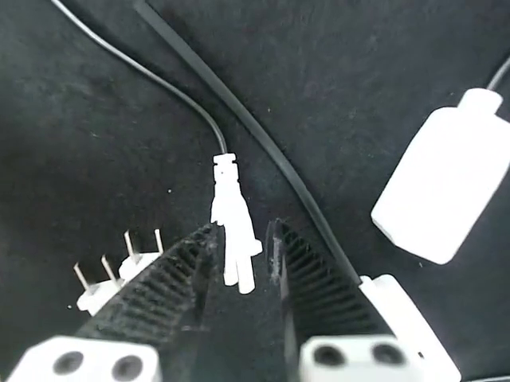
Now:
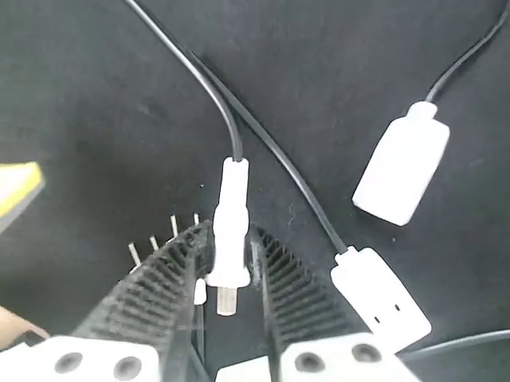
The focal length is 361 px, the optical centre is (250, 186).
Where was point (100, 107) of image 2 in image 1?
[17, 80]
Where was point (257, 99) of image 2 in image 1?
[245, 75]
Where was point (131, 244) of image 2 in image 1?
[76, 266]
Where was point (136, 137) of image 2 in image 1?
[72, 124]
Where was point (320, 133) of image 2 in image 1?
[332, 126]
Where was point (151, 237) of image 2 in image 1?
[102, 256]
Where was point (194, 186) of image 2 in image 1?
[157, 193]
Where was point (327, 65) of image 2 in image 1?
[348, 27]
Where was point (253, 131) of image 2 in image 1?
[237, 121]
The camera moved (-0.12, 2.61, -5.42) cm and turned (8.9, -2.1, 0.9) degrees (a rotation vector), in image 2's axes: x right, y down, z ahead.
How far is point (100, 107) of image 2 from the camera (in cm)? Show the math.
In image 1: (17, 80)
Lens distortion: small
With the camera's turn undone = (17, 80) rotated by (-8.9, 2.1, -0.9) degrees = (41, 144)
Parallax in x = 41 − 100 = -59 px
Pixels from centre = 41 − 250 = -209 px
Depth = (focal length × move right − pixels from centre × move ahead) ÷ parallax = (361 × (-0.12) − (-209) × (-5.42)) ÷ (-59) = (-43.32 − 1132.78) ÷ (-59) = -1176.1 ÷ (-59) = 19.9 cm
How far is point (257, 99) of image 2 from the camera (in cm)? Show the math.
In image 1: (245, 75)
Lens distortion: small
With the camera's turn undone = (245, 75) rotated by (-8.9, 2.1, -0.9) degrees = (257, 134)
Parallax in y = 134 − 99 = 35 px
Pixels from centre = 134 − 186 = -52 px
Depth = (focal length × move down − pixels from centre × move ahead) ÷ parallax = (361 × 2.61 − (-52) × (-5.42)) ÷ 35 = (942.21 − 281.84) ÷ 35 = 660.37 ÷ 35 = 18.9 cm
